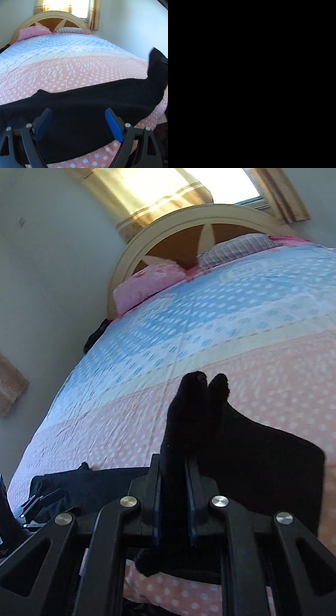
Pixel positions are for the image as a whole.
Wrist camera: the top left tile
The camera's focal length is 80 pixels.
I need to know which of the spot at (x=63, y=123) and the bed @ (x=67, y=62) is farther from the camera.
I'd go with the bed @ (x=67, y=62).
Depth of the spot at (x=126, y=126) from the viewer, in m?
Depth: 0.065 metres.
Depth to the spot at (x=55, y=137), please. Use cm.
About 11.7 centimetres from the camera.
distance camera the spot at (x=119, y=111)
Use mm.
Maybe 170 millimetres.
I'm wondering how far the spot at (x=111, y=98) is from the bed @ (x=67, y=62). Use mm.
Estimated: 246 millimetres.
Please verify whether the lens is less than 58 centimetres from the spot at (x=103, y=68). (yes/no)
yes
